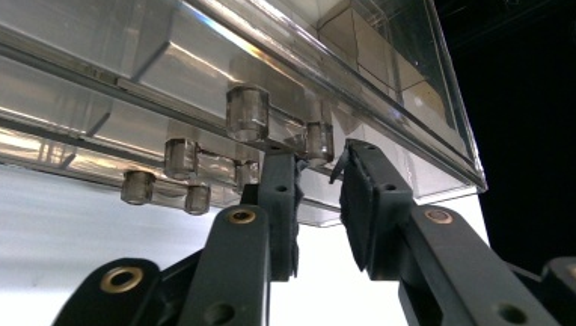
Input: When you look at this picture and think about how far things are from the camera, which would you say is nearer, the point at x=474, y=8 or the small drawer knob at x=318, y=142?
Output: The small drawer knob at x=318, y=142, I think.
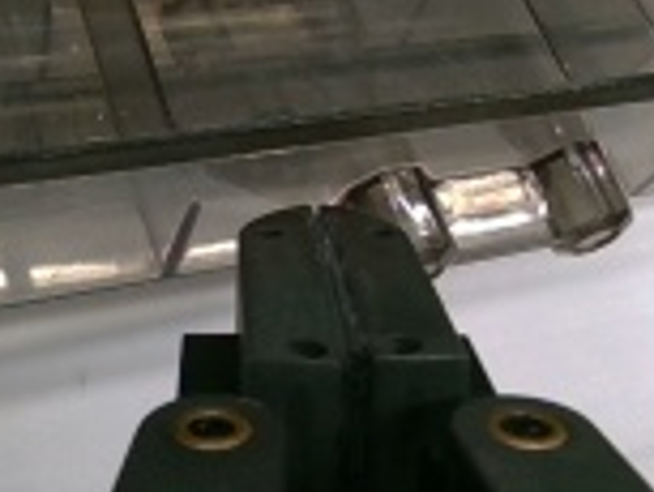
Input: When you look at this picture and think about how far things are from the camera, which would you say is nearer, the point at x=621, y=477 or the point at x=523, y=314?
Output: The point at x=621, y=477, I think.
